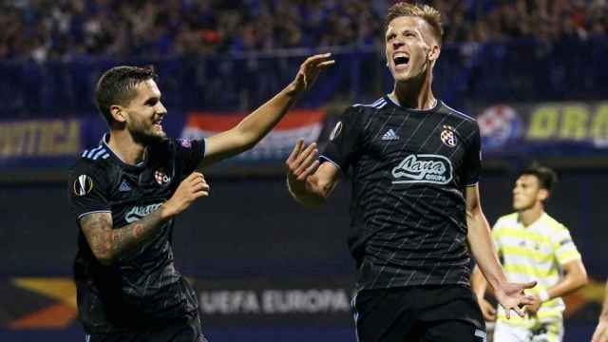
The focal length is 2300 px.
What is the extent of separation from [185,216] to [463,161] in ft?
75.4

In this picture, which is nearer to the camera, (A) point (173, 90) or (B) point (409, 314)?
(B) point (409, 314)

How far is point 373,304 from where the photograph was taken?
35.6 feet

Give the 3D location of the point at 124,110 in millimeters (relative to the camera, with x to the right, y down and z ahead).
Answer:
(-856, -288, 10992)

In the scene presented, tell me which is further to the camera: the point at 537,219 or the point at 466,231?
the point at 537,219

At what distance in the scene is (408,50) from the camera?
36.7ft

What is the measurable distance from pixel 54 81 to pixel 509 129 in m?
7.16

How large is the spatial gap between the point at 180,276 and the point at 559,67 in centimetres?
2034

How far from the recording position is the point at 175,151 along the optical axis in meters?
11.5

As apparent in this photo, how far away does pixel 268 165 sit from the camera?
3347 cm

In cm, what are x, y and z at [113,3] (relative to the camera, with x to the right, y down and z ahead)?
(-331, -292, 4000)

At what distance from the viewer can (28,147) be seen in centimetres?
3469

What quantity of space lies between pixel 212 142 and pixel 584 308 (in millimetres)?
18254

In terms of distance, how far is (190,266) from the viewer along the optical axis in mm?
33719

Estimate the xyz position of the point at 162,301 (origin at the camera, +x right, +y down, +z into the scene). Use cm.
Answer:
(-67, 62, 1088)

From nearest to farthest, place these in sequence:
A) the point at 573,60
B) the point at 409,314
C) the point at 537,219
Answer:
the point at 409,314, the point at 537,219, the point at 573,60

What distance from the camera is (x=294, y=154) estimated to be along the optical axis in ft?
33.9

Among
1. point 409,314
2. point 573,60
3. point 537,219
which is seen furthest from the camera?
point 573,60

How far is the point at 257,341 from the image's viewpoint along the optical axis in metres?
31.0

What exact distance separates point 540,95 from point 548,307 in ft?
47.5

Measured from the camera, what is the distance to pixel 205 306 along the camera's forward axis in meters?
32.4

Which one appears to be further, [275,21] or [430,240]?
[275,21]

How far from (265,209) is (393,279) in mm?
22982
